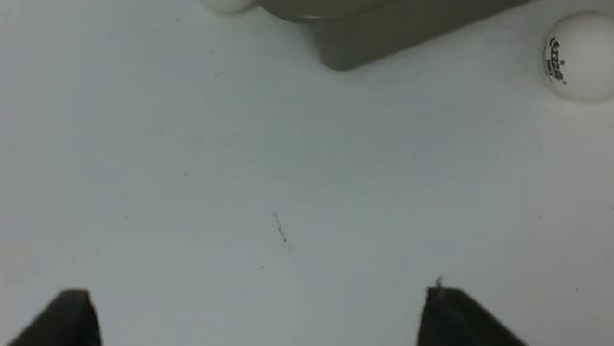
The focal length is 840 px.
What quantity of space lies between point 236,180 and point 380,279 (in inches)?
3.26

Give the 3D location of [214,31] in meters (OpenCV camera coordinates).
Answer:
(-0.050, -0.076, 0.445)

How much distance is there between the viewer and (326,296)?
0.37m

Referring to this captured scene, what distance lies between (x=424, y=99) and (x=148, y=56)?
0.15 meters

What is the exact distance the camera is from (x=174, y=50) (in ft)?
1.44

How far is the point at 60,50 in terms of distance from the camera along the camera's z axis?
445 millimetres

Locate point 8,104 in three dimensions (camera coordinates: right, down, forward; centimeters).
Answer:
(-15.7, -3.6, 43.0)

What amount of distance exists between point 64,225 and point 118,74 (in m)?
0.09

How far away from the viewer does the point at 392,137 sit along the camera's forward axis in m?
0.41

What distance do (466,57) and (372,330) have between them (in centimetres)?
14.9

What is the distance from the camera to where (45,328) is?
0.327ft

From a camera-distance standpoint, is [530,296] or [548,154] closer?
[530,296]

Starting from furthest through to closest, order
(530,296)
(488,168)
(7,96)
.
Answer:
(7,96)
(488,168)
(530,296)

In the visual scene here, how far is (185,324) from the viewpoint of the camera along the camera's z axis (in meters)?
0.37

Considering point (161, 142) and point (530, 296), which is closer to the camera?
point (530, 296)

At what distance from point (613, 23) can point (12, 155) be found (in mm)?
292

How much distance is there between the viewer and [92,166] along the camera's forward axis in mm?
408

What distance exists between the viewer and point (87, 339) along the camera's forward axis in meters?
0.10

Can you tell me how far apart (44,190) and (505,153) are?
221mm

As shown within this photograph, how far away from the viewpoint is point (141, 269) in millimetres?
380

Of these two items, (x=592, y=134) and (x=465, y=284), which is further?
(x=592, y=134)

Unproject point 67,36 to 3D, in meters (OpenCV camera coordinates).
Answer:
(-0.131, -0.075, 0.450)

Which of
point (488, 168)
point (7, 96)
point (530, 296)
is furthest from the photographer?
point (7, 96)
